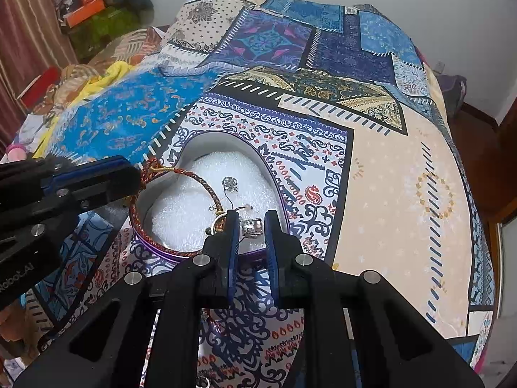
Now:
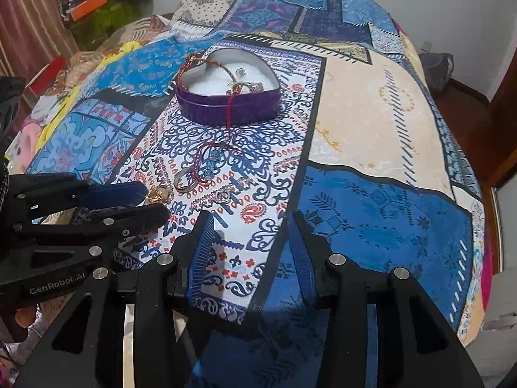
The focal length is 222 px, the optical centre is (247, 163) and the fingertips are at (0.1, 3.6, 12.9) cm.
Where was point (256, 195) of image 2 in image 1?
[242, 387]
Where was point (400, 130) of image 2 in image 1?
[434, 255]
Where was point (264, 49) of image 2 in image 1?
[269, 113]
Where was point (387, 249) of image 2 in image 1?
out of view
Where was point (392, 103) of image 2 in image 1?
[429, 207]
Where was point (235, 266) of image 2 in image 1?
out of view
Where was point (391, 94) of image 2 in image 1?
[429, 190]
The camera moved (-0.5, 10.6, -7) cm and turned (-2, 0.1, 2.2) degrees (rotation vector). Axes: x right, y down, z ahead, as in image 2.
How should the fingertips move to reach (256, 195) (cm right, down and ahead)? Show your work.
Same point in image 1: (242, 387)
Lens distortion: too large to triangulate
Estimated depth ≈ 15.3 cm
Right of the camera = (x − centre x) × depth / focal length = (256 − 247) × 15.3 / 222 = 0.6 cm
Down from the camera = (y − centre y) × depth / focal length = (195 − 163) × 15.3 / 222 = 2.2 cm
From the fingertips = (right, down, depth) − fingertips = (0.6, 2.2, 15.3) − (0.1, 3.6, 12.9) = (0.5, -1.4, 2.4) cm
Between the fingers? no
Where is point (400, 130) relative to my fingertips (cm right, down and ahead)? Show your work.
Same point in image 1: (434, 255)
Lens distortion: too large to triangulate
Estimated depth ≈ 19.8 cm
Right of the camera ≈ 16.7 cm
Down from the camera ≈ -3.6 cm
From the fingertips = (right, down, depth) − fingertips = (16.7, -3.6, 19.8) − (0.1, 3.6, 12.9) = (16.6, -7.2, 6.9) cm
Between the fingers? no
